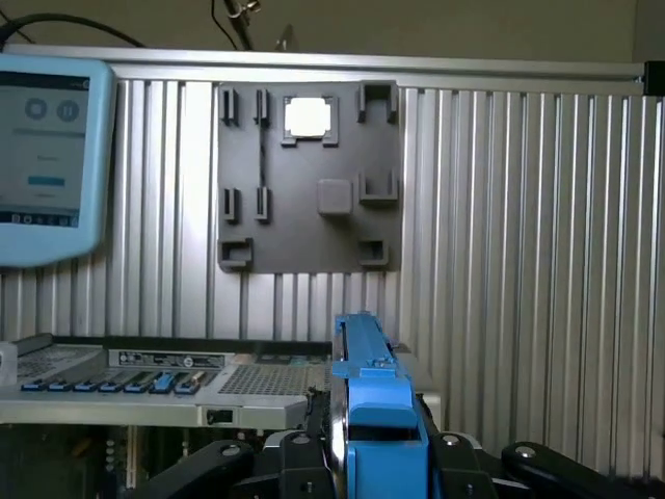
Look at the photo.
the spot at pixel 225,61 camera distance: 47 cm
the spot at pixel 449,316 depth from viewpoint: 48 cm
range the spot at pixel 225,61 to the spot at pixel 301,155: 14 cm
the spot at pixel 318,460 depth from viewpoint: 9 cm
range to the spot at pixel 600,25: 133 cm
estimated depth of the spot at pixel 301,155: 46 cm
